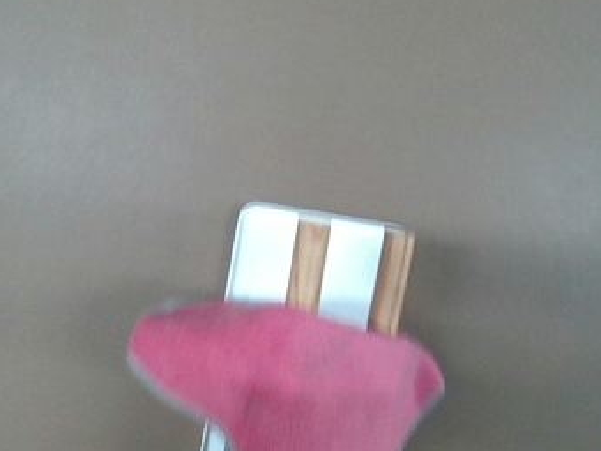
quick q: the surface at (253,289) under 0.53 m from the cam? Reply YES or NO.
YES.

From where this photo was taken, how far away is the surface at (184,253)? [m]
Around 0.418 m.

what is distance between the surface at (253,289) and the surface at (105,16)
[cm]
Around 18.5 cm.

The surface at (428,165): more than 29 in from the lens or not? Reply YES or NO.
NO.

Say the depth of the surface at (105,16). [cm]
Around 40.8 cm.

